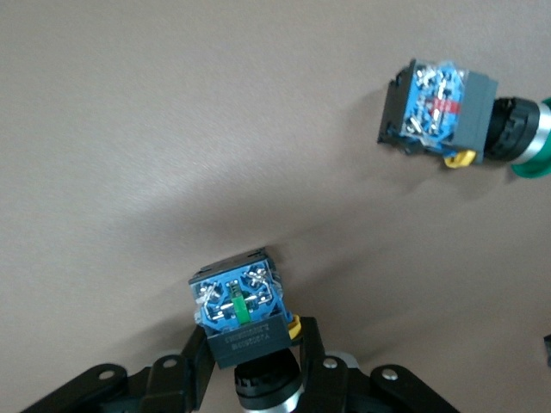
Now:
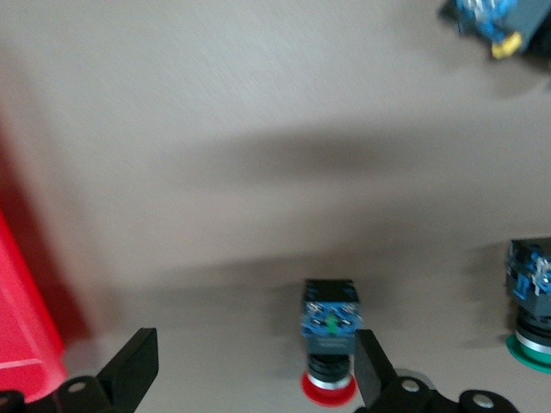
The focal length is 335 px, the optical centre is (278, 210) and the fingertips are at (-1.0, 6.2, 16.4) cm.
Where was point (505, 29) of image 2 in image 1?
[456, 147]
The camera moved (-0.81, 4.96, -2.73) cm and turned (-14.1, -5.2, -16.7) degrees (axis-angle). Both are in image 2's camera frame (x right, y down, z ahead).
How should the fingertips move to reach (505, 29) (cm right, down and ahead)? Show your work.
In image 1: (456, 147)
Lens distortion: small
Without the rotation = (456, 147) rotated by (14.1, 5.2, 16.7) degrees = (535, 118)
Shift in y = 118 - 29 = 89 px
Pixels from centre = 118 - 210 = -92 px
Depth = (focal length * move down - pixels from centre * move ahead) / shift = (335 * 4.96 - (-92) * (-2.73)) / 89 = (1661.6 - 251.16) / 89 = 1410.44 / 89 = 15.8 cm
Right of the camera ~ 10.9 cm
Down from the camera ~ -8.6 cm
Offset = (right, down, depth) - fingertips = (10.9, -8.6, 15.8) - (-1.0, 6.2, 16.4) = (11.9, -14.8, -0.6) cm
Between the fingers? no
